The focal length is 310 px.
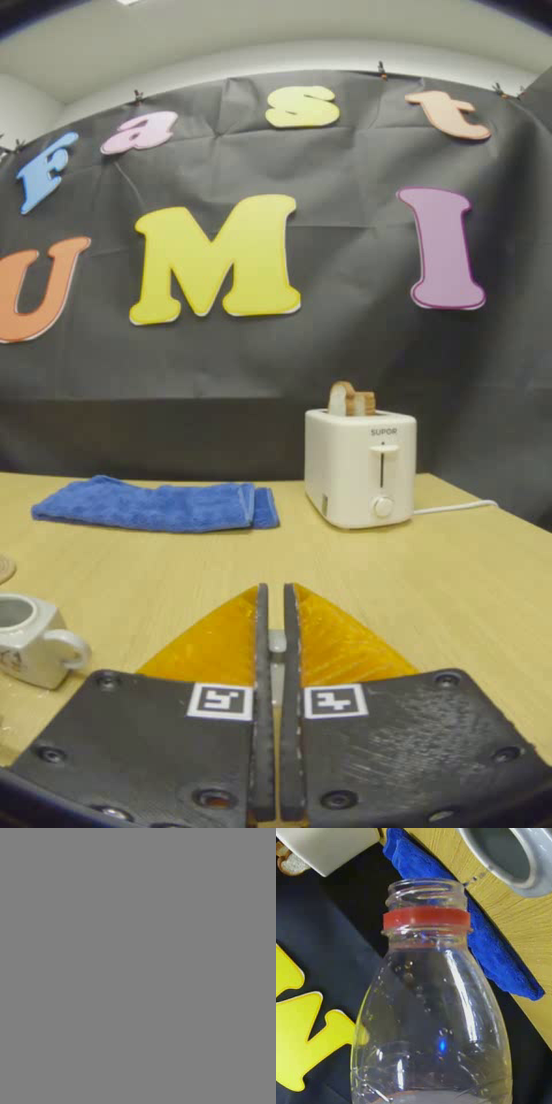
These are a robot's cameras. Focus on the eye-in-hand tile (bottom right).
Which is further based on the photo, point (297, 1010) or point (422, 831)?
point (297, 1010)

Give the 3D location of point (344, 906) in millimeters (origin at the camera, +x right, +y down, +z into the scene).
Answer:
(-149, -148, 613)

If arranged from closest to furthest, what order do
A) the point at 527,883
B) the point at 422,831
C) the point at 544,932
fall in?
the point at 527,883 < the point at 544,932 < the point at 422,831

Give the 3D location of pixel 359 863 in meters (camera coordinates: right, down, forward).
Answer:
(-0.121, -0.257, 0.611)

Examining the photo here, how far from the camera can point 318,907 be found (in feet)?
2.009

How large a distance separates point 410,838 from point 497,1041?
48.4 centimetres

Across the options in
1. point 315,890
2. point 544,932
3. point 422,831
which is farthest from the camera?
point 315,890

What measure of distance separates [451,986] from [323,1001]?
0.590 meters

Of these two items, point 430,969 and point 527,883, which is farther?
point 527,883

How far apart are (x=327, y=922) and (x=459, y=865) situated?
33.0 cm

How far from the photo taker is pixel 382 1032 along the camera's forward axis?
0.292 feet

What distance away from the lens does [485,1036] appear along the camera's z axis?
0.089 metres

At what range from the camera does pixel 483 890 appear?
0.417 m

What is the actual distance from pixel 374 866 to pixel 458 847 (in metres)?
0.284

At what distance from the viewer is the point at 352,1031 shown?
2.117 feet

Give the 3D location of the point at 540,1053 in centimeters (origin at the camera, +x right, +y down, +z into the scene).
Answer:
(31.3, 24.3, 65.4)

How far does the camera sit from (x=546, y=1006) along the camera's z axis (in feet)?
1.664

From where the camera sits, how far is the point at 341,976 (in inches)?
24.69

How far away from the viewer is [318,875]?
0.602 m

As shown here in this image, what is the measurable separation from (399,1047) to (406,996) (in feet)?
0.059

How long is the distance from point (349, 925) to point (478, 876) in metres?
0.320

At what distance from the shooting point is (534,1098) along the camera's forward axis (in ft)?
2.185

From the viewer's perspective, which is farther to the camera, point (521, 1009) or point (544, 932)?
point (521, 1009)
